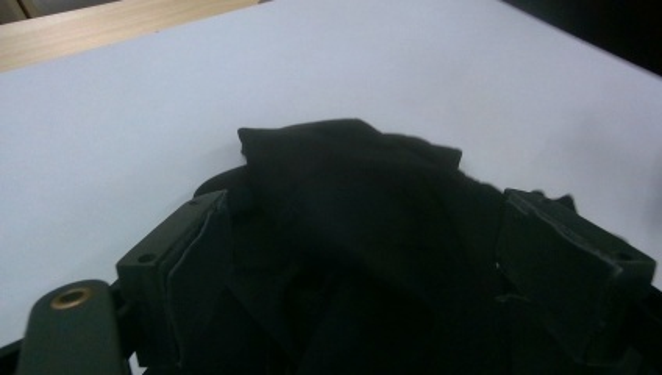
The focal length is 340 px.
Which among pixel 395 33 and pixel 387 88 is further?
pixel 395 33

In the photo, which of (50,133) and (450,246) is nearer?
(450,246)

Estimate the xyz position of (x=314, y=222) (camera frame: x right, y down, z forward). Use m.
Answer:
(-0.007, 0.018, 0.168)

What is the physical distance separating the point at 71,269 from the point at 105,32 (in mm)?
242

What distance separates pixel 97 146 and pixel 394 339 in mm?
202

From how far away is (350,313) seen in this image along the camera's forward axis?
0.471 ft

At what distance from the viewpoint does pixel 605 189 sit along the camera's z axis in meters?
0.26

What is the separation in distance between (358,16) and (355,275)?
29.8 cm

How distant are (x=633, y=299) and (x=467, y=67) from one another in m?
0.31

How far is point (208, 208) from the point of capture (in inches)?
3.30

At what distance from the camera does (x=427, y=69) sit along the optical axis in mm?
315

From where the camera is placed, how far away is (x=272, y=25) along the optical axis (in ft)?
1.04

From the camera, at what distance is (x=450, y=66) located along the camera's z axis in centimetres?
32.6

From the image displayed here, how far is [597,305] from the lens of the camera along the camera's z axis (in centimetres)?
6.3

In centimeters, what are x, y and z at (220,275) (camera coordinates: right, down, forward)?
(-2.8, 2.3, 8.6)

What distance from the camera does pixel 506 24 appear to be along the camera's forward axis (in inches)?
15.91

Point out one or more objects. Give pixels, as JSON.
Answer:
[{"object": "black cloth", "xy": [352, 180]}]

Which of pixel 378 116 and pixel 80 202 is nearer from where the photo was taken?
pixel 80 202
